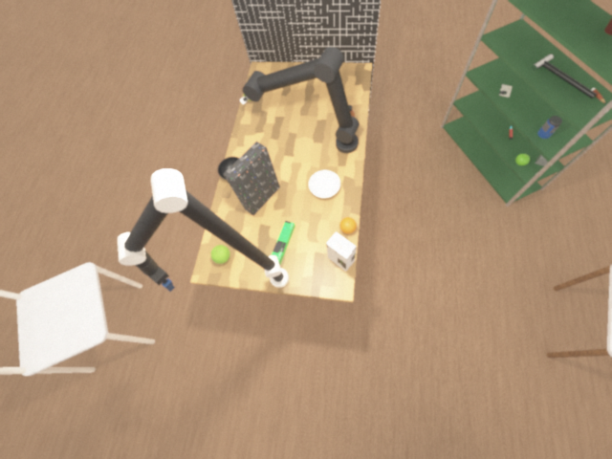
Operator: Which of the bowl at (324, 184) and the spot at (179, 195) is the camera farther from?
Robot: The bowl at (324, 184).
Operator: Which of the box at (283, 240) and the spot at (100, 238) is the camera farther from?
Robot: The spot at (100, 238).
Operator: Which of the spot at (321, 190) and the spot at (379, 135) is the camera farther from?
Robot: The spot at (379, 135).
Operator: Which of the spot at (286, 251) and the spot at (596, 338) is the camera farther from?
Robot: The spot at (596, 338).
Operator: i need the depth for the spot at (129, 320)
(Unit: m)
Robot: About 2.01 m.
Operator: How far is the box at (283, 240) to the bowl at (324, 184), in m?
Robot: About 0.35 m.
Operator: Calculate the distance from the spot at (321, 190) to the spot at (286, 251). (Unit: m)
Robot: About 0.34 m.
